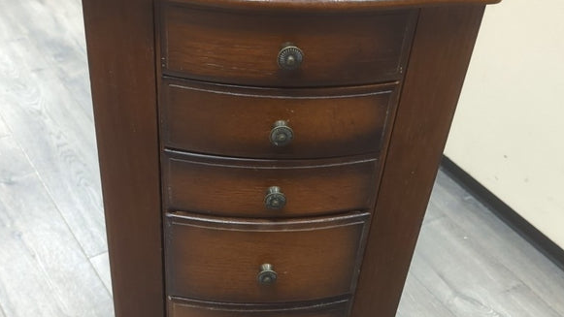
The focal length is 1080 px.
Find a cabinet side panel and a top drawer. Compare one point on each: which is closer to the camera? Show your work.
Cabinet side panel: at (128, 165), depth ≈ 112.1 cm
Top drawer: at (278, 34), depth ≈ 101.8 cm
Depths: 101.8 < 112.1
Closer: top drawer
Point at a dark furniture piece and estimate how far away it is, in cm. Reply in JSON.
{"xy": [267, 132], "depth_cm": 109.0}
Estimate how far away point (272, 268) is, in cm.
121.3
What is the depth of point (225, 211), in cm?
116.3
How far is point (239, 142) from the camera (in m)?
1.098
